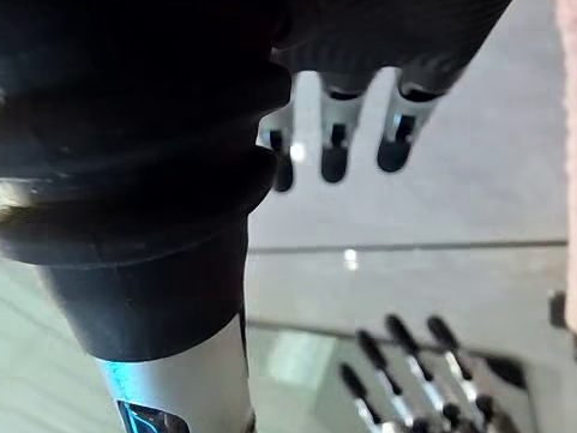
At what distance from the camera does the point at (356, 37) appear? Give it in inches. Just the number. 3.5
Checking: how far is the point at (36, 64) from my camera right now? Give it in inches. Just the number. 1.7
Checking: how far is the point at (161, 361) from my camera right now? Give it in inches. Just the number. 3.3
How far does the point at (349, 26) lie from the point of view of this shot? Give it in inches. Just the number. 3.3
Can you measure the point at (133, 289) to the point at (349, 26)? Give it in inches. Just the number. 2.9
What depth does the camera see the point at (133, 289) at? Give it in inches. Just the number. 2.8
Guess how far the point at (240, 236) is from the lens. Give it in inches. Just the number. 3.2
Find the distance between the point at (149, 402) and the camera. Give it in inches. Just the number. 3.6
